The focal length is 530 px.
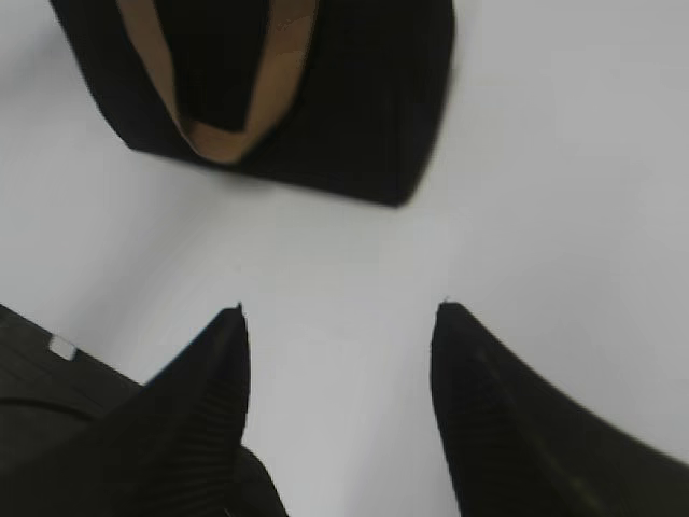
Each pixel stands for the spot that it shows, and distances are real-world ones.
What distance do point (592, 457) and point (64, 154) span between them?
49.4cm

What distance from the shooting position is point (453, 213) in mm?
384

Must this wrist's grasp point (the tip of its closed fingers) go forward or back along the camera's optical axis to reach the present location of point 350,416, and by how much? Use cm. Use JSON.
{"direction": "forward", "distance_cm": 20.7}

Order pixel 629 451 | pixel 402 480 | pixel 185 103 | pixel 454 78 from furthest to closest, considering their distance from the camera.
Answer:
1. pixel 454 78
2. pixel 185 103
3. pixel 402 480
4. pixel 629 451

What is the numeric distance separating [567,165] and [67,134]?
0.42 m

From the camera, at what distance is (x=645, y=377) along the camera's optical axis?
0.32 m

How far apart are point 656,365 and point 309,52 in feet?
0.91

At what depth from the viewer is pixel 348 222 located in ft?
1.29

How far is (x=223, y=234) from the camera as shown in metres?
0.40

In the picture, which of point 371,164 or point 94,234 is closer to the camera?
point 371,164

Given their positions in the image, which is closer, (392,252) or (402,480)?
(402,480)

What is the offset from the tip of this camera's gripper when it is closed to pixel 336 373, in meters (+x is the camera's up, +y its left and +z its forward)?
(-0.061, 0.006, 0.221)

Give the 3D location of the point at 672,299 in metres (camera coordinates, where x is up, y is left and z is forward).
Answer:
(-0.038, -0.204, 0.334)

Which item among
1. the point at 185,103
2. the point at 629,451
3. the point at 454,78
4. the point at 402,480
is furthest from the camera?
the point at 454,78

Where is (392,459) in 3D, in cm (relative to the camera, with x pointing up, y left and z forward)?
(-13.0, -2.7, 31.4)

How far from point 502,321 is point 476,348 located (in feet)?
0.85

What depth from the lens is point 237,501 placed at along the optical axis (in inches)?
12.11

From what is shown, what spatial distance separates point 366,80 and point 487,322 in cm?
17.1

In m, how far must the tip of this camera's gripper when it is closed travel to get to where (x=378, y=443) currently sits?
0.22

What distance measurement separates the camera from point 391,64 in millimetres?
307

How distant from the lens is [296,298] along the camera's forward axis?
371 mm

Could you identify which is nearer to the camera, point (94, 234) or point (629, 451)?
point (629, 451)

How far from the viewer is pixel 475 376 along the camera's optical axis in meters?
0.09

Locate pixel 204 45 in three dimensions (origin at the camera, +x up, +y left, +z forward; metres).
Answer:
(0.119, 0.088, 0.328)

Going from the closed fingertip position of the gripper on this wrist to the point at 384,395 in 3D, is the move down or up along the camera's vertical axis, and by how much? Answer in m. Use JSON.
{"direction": "down", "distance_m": 0.073}

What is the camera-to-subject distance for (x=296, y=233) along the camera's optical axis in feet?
1.30

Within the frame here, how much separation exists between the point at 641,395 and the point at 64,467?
328 millimetres
